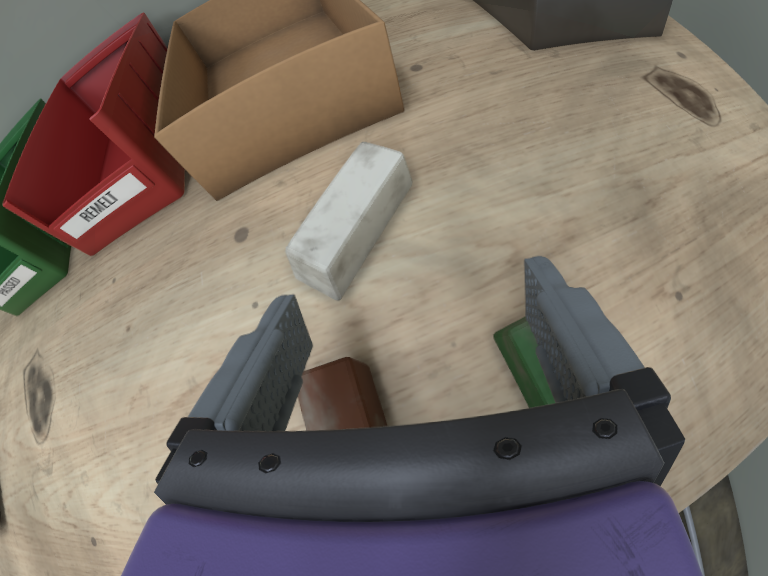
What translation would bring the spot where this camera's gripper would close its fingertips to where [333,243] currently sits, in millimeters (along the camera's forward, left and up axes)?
(60, 41, 33)

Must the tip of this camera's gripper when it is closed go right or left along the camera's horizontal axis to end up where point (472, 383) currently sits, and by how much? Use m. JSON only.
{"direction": "right", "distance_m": 0.039}

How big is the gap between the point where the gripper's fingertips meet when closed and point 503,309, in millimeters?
86

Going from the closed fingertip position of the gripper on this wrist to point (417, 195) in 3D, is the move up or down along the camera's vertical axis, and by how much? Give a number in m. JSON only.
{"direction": "up", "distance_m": 0.072}

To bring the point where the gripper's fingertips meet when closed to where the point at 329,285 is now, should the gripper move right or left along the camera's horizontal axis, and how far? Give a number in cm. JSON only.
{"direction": "left", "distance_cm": 4.4}

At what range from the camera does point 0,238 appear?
0.732 ft

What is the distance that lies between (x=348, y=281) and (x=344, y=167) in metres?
0.075

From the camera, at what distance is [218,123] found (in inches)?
9.01

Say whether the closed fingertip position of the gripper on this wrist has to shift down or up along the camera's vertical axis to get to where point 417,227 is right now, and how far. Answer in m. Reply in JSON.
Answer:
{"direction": "up", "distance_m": 0.048}

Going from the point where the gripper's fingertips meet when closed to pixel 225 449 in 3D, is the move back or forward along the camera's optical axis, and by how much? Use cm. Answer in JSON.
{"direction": "back", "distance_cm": 8.6}

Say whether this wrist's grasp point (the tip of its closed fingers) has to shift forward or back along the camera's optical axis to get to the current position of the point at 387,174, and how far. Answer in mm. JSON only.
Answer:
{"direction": "forward", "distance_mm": 72}

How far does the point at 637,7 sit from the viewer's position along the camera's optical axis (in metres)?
0.243

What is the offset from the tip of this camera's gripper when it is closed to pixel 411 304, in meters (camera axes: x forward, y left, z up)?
(0.073, -0.005, -0.003)

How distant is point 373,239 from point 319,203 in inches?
1.66

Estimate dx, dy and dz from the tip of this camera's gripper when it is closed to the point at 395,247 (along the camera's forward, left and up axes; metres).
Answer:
(0.090, 0.004, 0.034)

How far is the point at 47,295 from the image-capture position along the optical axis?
318 mm

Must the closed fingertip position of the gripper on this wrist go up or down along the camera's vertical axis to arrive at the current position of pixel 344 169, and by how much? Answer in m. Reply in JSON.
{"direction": "up", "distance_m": 0.085}

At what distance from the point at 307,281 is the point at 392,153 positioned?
0.328ft

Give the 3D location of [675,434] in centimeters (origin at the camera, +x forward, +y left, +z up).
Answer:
(5.5, -5.9, -3.0)

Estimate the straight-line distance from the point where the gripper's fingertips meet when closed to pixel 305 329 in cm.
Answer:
4.8
